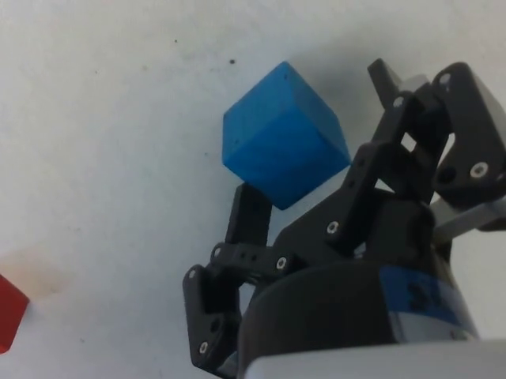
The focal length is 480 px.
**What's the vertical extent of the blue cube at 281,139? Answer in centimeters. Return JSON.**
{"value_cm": 6.0}

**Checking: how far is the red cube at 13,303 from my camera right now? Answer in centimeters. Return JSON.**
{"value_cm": 37.4}

